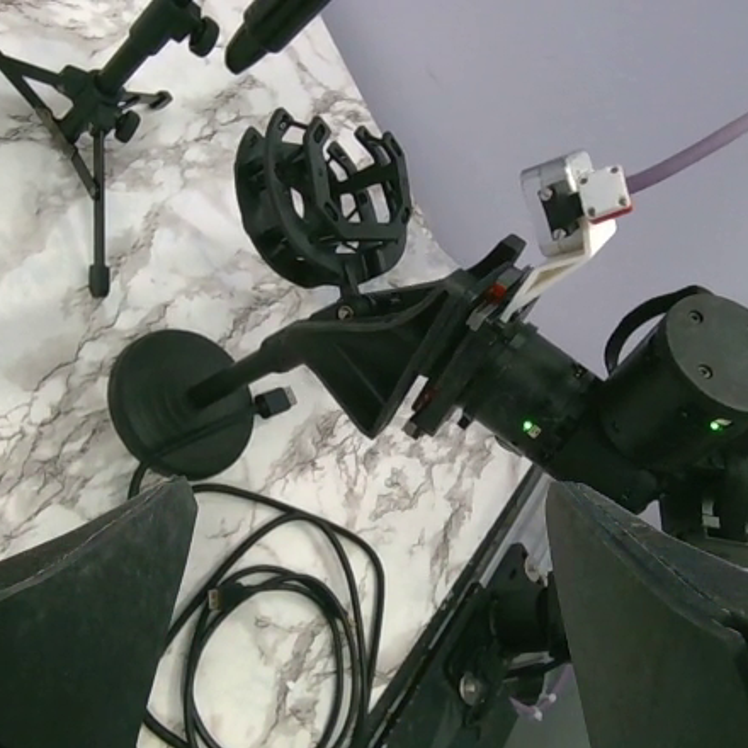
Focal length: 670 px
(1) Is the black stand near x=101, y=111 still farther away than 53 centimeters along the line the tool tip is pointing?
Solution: no
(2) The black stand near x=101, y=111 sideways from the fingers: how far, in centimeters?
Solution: 18.4 to the left
